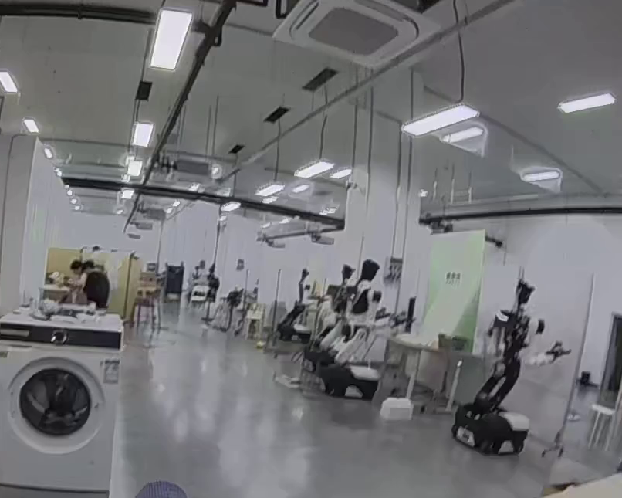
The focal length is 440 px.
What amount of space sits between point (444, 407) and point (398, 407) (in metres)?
1.156

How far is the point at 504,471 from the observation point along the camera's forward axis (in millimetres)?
3198

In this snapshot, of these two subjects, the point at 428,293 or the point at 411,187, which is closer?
the point at 428,293

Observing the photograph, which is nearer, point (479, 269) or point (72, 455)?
point (72, 455)

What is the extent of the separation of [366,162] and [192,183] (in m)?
3.108

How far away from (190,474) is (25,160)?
5836 mm

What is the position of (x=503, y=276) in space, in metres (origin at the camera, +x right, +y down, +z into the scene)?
(2.357, 0.222, 5.158)

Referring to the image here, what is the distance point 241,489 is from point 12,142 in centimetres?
630.6

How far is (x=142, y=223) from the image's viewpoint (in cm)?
737.2

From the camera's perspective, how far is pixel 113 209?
7.231 meters

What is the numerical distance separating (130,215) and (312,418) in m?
5.029

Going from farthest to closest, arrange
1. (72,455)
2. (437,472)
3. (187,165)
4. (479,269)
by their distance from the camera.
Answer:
(187,165), (479,269), (437,472), (72,455)

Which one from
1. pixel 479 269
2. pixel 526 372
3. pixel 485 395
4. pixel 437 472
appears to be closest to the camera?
pixel 437 472

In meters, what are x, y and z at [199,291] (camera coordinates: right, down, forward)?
(-1.882, 0.706, 7.279)

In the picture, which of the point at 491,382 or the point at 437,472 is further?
the point at 491,382

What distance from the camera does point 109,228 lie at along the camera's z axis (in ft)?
23.557

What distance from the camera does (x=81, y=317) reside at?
6.148 feet

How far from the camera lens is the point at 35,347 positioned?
5.347 ft

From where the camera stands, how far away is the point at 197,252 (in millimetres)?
7634

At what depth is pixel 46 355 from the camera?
5.408ft

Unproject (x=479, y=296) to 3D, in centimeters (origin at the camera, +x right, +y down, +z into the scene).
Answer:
(200.6, 46.2, 504.6)

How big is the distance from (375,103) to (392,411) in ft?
17.607

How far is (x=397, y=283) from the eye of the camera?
7543 mm
